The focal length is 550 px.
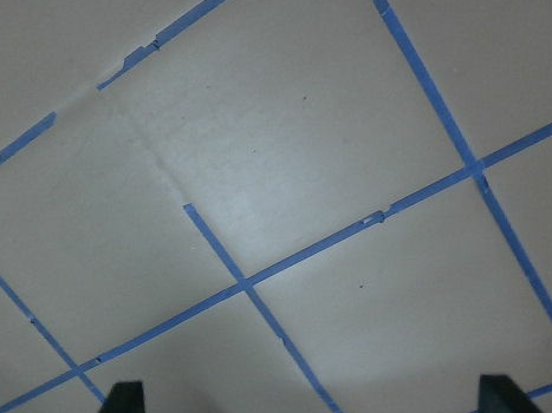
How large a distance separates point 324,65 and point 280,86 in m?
0.042

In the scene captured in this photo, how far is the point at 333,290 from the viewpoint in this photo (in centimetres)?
54.8

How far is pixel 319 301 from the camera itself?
0.556 m

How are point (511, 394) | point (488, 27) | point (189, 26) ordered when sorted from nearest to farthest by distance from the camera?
1. point (511, 394)
2. point (488, 27)
3. point (189, 26)

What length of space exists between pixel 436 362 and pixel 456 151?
8.86 inches

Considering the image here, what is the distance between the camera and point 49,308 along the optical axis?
60.8 centimetres

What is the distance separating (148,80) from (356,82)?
0.604 feet

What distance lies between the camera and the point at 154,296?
0.581m

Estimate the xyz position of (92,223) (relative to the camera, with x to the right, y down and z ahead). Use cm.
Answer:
(-18.6, 1.7, 55.6)

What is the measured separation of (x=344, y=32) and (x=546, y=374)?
390mm

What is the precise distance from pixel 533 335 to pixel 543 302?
38 mm

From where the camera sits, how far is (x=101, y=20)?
18.60 inches

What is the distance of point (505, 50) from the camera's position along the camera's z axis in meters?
0.438

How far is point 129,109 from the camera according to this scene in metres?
0.501

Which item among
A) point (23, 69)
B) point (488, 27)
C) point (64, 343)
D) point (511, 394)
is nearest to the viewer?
point (511, 394)

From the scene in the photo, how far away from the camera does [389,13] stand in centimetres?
43.9

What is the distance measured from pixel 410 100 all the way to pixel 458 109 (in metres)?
0.040

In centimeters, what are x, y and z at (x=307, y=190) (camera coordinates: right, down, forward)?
(2.9, -1.5, 50.9)

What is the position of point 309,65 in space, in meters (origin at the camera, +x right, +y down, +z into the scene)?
(0.028, -0.120, 0.464)

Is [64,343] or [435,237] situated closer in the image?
[435,237]

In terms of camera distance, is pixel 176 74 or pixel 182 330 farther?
pixel 182 330

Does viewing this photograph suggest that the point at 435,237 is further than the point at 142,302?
No

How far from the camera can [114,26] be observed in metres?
0.473
